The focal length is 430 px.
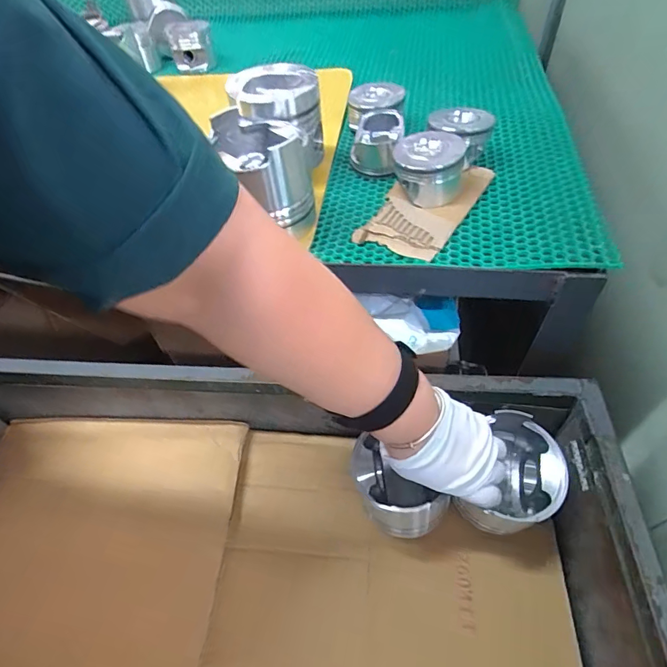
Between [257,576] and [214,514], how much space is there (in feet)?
0.27

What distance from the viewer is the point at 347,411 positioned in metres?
0.31

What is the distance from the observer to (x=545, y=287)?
1.332 ft

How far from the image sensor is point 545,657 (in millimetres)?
407

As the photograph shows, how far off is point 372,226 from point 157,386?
0.990 feet

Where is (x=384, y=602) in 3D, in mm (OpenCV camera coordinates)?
(51, 271, 430)

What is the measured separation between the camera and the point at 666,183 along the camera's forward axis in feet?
4.26

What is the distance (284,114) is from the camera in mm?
458

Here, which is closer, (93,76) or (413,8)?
(93,76)

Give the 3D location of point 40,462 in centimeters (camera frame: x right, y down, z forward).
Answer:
(-36.7, 16.2, 53.6)

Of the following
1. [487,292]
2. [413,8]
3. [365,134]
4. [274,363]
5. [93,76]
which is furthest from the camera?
[413,8]

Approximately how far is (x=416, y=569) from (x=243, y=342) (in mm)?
337

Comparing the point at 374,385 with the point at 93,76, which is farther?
the point at 374,385

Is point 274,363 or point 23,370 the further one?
point 23,370

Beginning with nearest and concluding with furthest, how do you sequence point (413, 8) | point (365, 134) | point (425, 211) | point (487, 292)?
point (487, 292), point (425, 211), point (365, 134), point (413, 8)

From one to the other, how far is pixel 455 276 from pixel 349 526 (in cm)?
29.9

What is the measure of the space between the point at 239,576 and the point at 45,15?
0.47m

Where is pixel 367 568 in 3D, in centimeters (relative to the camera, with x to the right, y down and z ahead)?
(3.7, 24.9, 45.3)

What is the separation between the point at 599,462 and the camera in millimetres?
403

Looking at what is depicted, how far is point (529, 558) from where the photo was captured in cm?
45.6

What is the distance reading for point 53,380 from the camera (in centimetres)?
50.4

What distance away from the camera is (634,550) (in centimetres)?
35.7

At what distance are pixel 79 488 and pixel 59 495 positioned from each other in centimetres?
2.5
